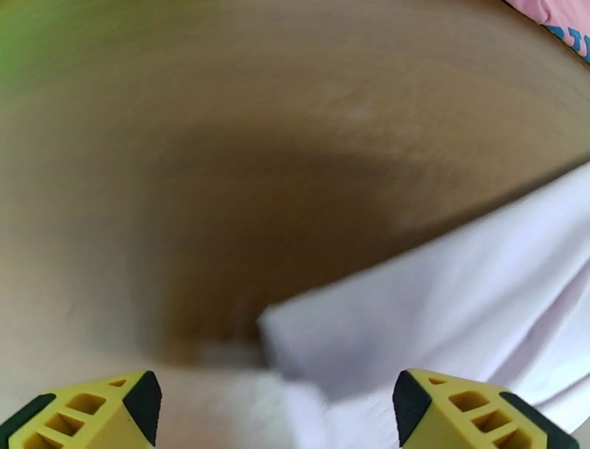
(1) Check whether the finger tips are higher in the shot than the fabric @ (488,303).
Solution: no
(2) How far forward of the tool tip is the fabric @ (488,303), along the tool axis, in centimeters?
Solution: 2.1 centimeters
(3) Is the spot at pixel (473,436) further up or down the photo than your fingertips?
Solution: down
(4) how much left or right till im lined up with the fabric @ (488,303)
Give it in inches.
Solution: right 3.3 inches
